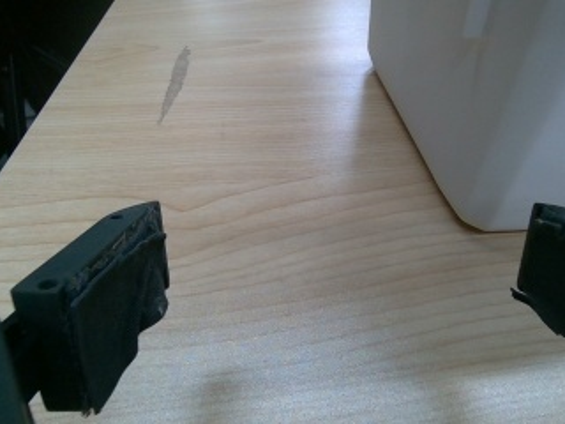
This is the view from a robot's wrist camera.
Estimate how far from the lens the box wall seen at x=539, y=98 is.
Somewhere near 10.2 cm.
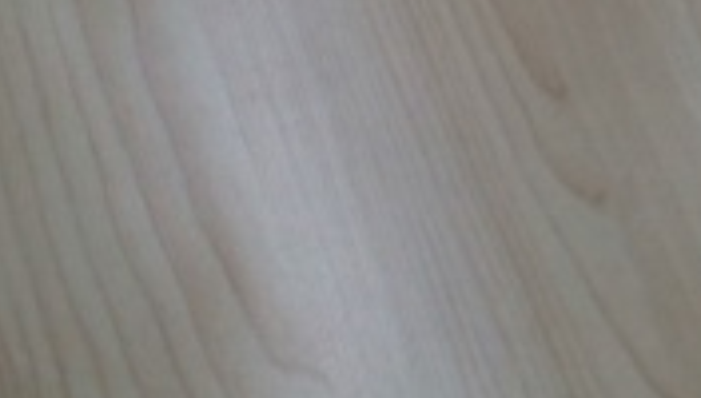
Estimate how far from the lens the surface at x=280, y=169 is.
Somewhere near 23.4 cm.
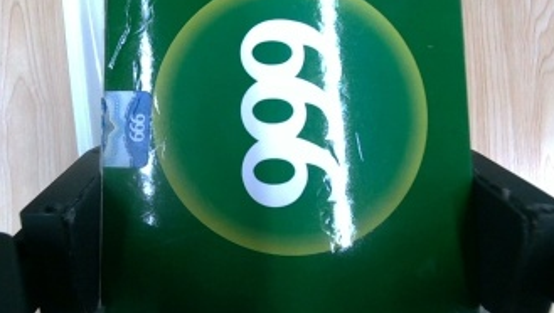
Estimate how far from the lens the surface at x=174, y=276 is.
Somewhere near 7.4 cm.
